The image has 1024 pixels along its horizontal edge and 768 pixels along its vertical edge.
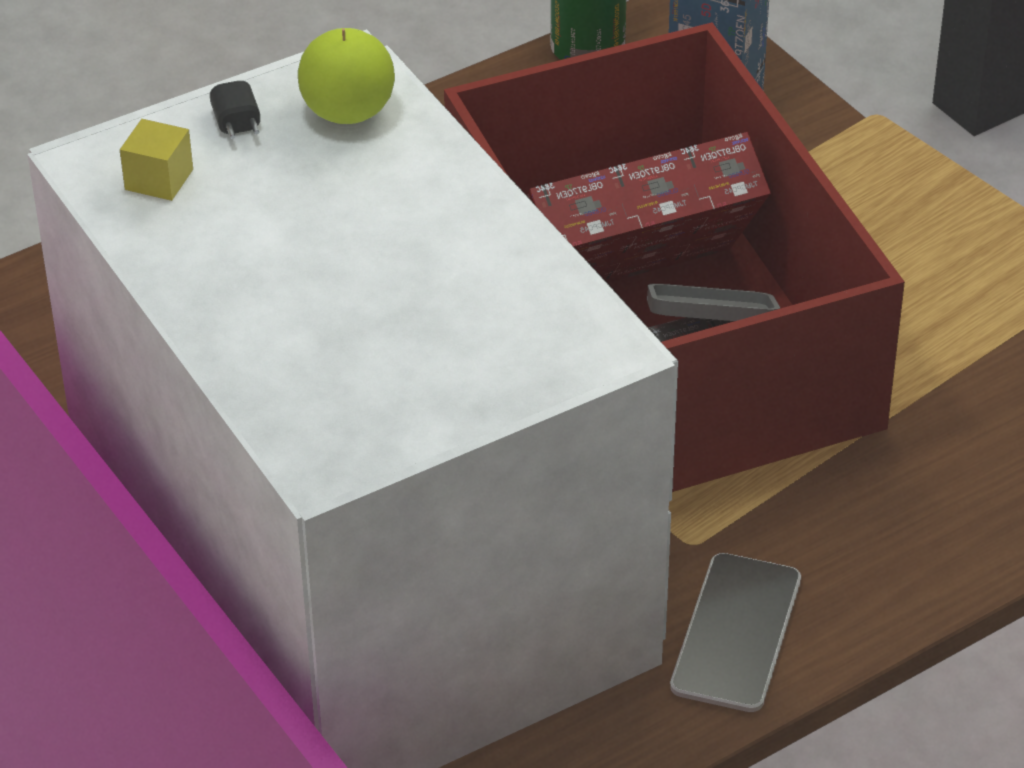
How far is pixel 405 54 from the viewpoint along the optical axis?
4.39 metres

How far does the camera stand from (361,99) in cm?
223.2

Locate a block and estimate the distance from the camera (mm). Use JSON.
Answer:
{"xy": [156, 159], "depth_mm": 2183}

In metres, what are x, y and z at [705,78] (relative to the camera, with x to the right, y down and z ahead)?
(0.177, -0.280, 2.655)

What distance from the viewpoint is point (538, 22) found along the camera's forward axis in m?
4.45

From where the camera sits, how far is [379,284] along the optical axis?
2.14 metres

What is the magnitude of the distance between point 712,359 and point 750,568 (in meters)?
0.17

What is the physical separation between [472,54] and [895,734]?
55.94 inches

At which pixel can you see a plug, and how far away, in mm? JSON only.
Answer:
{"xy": [235, 107], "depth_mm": 2249}

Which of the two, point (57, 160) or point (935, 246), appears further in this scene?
point (935, 246)

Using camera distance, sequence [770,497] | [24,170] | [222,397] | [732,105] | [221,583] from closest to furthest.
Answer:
[222,397]
[221,583]
[770,497]
[732,105]
[24,170]

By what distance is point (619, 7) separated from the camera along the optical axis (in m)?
2.81

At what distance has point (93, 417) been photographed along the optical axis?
237.2 cm

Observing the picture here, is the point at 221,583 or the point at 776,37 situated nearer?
the point at 221,583

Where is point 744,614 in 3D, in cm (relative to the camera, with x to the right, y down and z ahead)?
(18.7, 18.5, 232.5)

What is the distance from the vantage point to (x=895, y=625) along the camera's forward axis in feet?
7.63

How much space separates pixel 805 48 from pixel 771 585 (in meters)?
2.17

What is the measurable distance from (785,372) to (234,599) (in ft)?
1.67

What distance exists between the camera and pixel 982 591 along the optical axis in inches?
92.62
